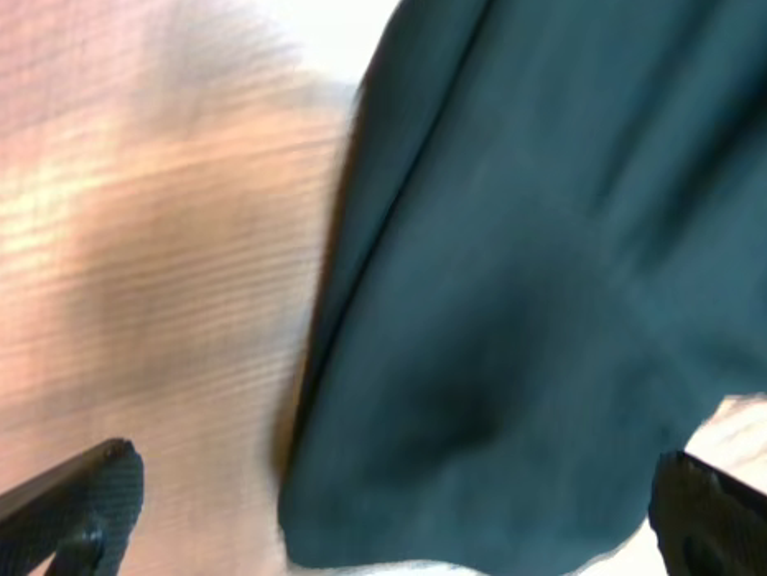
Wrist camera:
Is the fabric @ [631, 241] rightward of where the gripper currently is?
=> Yes.
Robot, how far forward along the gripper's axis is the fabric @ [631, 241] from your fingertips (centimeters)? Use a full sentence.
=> The approach-axis offset between the TCP and the fabric @ [631, 241] is 10.1 centimeters.
